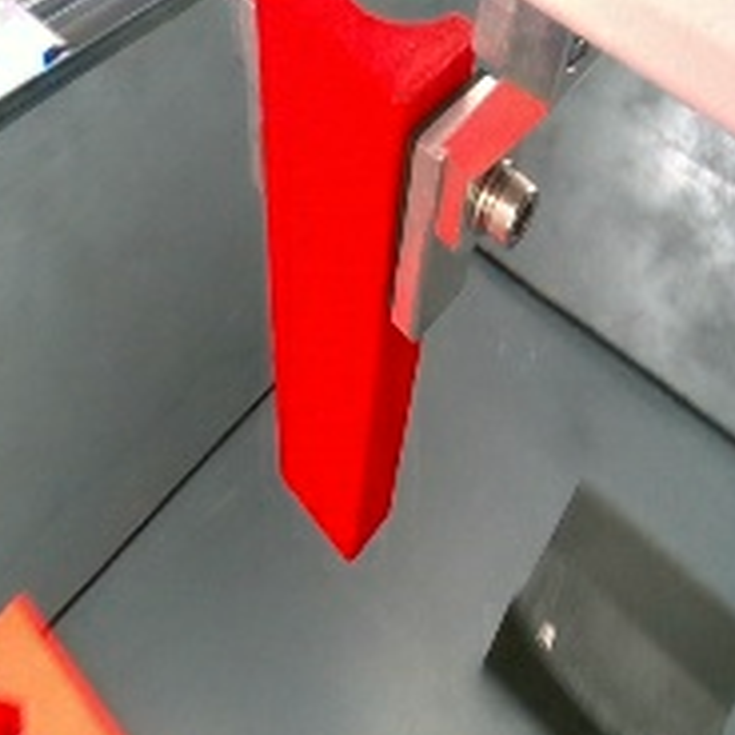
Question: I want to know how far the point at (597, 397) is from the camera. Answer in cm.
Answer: Roughly 49.4 cm.

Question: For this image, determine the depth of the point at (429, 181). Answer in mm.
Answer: Roughly 117 mm.

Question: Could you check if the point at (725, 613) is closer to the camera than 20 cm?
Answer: No.

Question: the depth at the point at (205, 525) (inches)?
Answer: Roughly 16.6 in.

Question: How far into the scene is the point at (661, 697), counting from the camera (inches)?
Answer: Roughly 15.1 in.

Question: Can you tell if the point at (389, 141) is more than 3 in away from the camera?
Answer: Yes.

